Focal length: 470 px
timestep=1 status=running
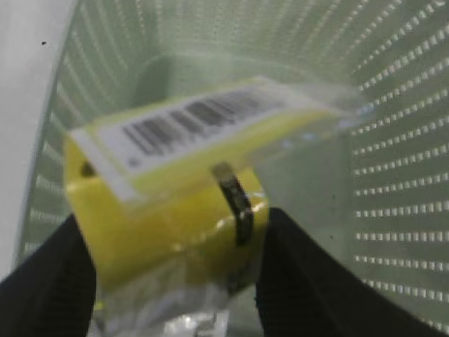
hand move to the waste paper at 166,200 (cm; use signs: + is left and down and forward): [0.1, -2.1, -2.0]
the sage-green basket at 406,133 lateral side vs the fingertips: right
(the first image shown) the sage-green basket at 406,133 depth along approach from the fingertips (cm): 8.3
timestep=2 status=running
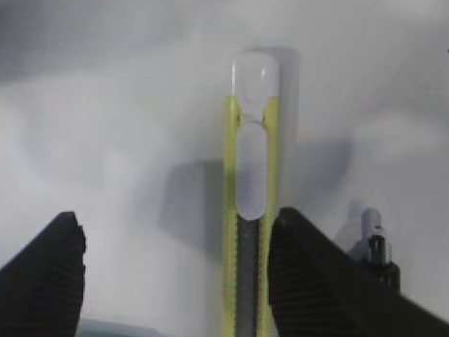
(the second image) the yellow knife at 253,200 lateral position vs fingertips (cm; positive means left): -2.4
